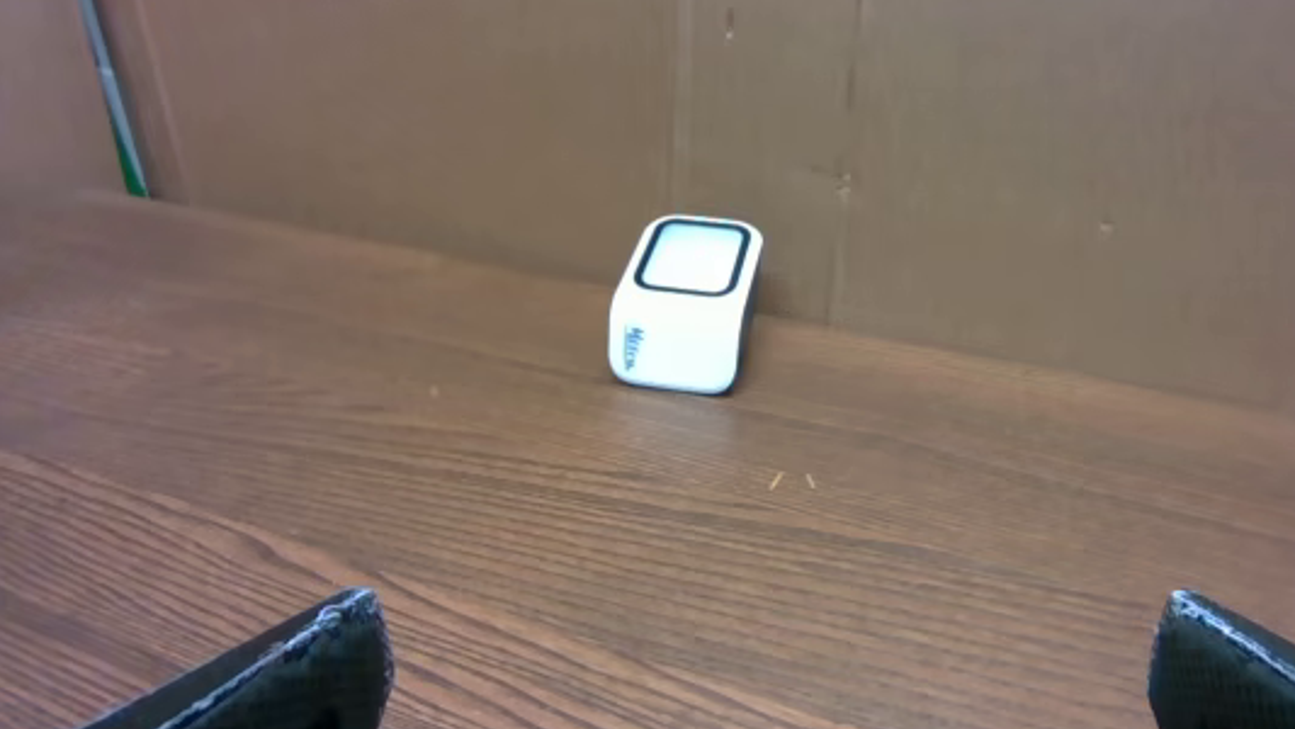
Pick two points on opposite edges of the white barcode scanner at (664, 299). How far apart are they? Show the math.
Physical span ≈ 9.4 cm
Edges: (616, 292), (753, 313)
Apparent span = √((753 - 616)² + (313 - 292)²) = 139 px
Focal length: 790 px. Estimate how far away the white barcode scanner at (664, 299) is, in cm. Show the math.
Distance = focal length · physical span / apparent span = 790 · 9.4 / 139 = 53.4 cm
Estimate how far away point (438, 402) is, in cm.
51.1
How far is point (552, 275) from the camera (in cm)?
72.8
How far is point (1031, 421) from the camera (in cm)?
53.3
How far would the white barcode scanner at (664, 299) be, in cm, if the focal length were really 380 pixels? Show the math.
Distance = focal length · physical span / apparent span = 380 · 9.4 / 139 = 25.7 cm
